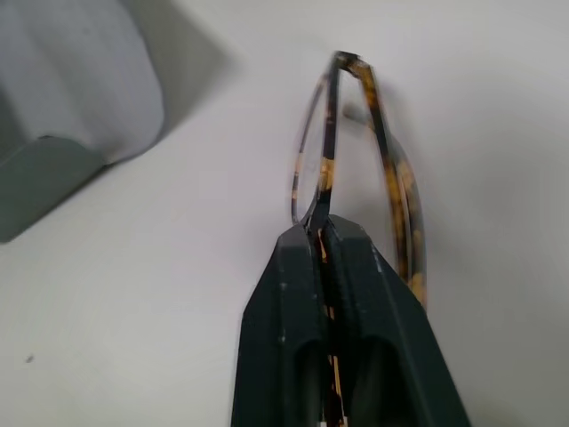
Q: Estimate the camera's range to pixel column 293, row 260.
A: 7.1 centimeters
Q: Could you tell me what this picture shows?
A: A dark gripper is over a thin, bent object with black and amber patches on a pale surface, with a grey object in the upper left corner.
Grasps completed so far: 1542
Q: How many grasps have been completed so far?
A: 1542 grasps
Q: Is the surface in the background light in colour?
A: Yes, the surface is a pale whitish colour.
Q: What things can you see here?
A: Dark gripper fingers, a thin black-and-amber looped object, a grey object, a pale surface
Q: How far is the point located at column 62, row 116 from me, looking through this camera?
A: 17.9 centimeters
Q: How far is pixel column 348, row 294 from where the picture was taken?
A: 6.3 centimeters
